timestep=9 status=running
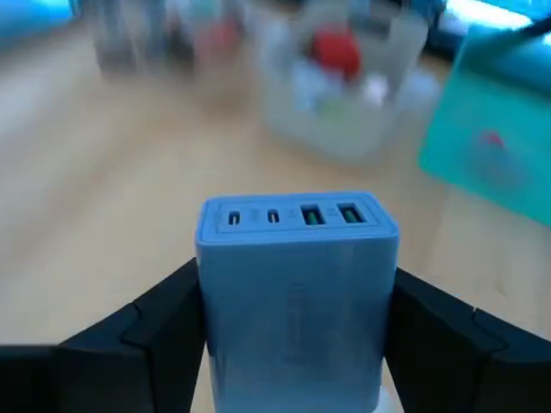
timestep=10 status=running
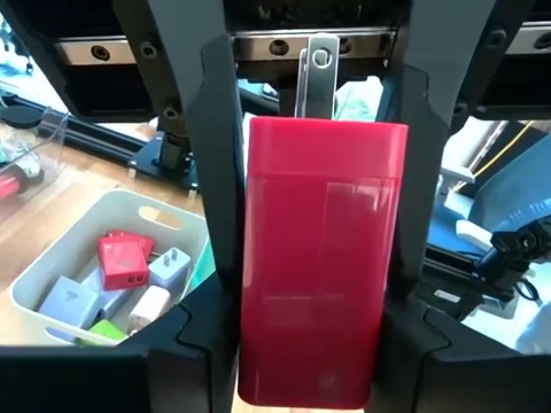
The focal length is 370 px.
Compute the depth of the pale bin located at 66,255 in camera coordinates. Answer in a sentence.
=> The pale bin located at 66,255 has a depth from the camera of 377 millimetres.
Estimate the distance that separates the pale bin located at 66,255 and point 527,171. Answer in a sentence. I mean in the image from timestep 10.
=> Taking depth into account, the pale bin located at 66,255 and point 527,171 are 2104 millimetres apart.
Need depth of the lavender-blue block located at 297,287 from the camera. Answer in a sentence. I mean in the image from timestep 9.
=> The photo places the lavender-blue block located at 297,287 at a depth of 82 millimetres.
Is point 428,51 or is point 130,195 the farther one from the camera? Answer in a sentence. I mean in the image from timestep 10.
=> Of point 428,51 and point 130,195, the one farther from the camera is point 130,195.
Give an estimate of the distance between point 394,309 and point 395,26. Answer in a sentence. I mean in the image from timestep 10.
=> Point 394,309 and point 395,26 sit about 82 millimetres from each other.
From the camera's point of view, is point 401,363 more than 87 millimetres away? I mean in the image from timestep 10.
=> No
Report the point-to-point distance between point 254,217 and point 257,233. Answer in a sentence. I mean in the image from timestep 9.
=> A string stretched from point 254,217 to point 257,233 would measure 8 millimetres.
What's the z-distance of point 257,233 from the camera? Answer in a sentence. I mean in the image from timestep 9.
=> The depth at point 257,233 is 82 millimetres.
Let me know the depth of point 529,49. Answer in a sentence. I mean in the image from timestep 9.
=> The photo places point 529,49 at a depth of 502 millimetres.
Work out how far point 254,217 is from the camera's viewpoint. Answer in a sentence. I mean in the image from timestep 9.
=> The distance from the camera to point 254,217 is 89 millimetres.
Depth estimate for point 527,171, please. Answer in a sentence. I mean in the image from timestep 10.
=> The distance between the camera and point 527,171 comes out to 1882 millimetres.
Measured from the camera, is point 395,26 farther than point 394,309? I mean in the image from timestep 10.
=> Yes
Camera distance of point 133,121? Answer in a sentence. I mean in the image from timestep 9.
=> The photo places point 133,121 at a depth of 378 millimetres.
